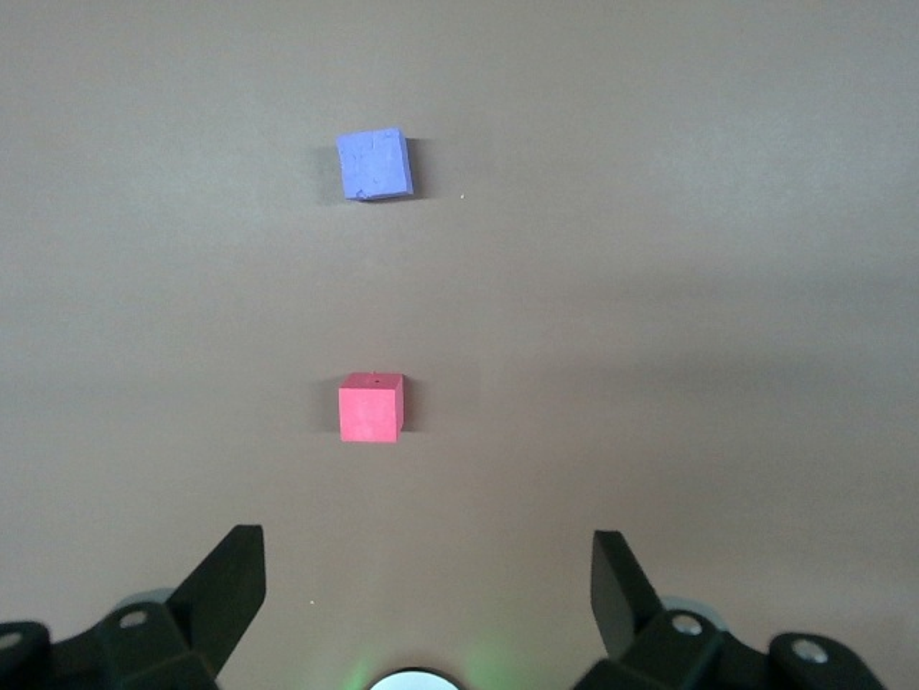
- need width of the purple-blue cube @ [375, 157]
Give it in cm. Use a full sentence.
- A grasp on the purple-blue cube @ [375, 157] requires a jaw opening of about 6.5 centimeters.
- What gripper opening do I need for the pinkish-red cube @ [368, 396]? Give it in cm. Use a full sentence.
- A grasp on the pinkish-red cube @ [368, 396] requires a jaw opening of about 6.6 centimeters.
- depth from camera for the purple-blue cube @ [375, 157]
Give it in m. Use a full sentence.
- Seen from the camera, the purple-blue cube @ [375, 157] lies at a depth of 0.528 meters.
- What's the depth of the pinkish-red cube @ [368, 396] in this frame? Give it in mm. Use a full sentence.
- The pinkish-red cube @ [368, 396] lies at roughly 578 millimeters from the camera.
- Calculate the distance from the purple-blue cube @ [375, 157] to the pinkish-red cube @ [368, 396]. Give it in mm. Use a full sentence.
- Measured in 3D, the distance from the purple-blue cube @ [375, 157] to the pinkish-red cube @ [368, 396] is 236 millimeters.
